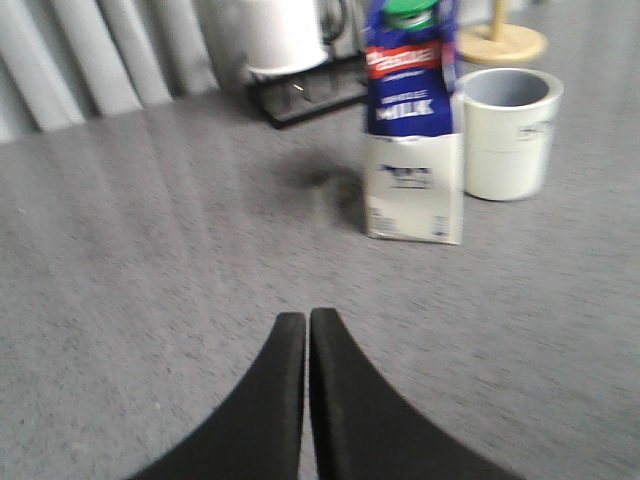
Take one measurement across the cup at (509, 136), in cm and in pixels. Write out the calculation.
True span ≈ 12.2 cm
Opposite edges: (509, 68), (509, 199)
Span in the image = 199 - 68 = 131 px
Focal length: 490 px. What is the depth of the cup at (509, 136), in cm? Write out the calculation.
Distance = focal length × true span / span in the image = 490 × 12.2 / 131 = 45.6 cm
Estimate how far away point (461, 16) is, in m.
0.811
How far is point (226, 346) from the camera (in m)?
0.359
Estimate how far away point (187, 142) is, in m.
0.627
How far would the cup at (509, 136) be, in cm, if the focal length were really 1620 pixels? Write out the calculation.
Distance = focal length × true span / span in the image = 1620 × 12.2 / 131 = 150.9 cm
